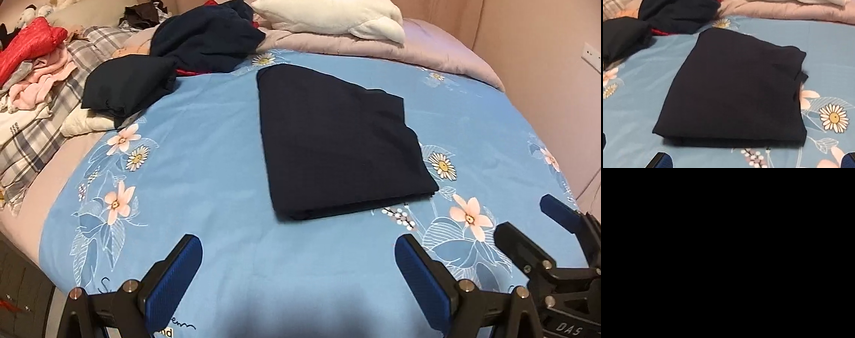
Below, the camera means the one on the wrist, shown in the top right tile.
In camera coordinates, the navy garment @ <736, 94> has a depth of 0.296 meters.
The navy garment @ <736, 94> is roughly 0.213 meters across.
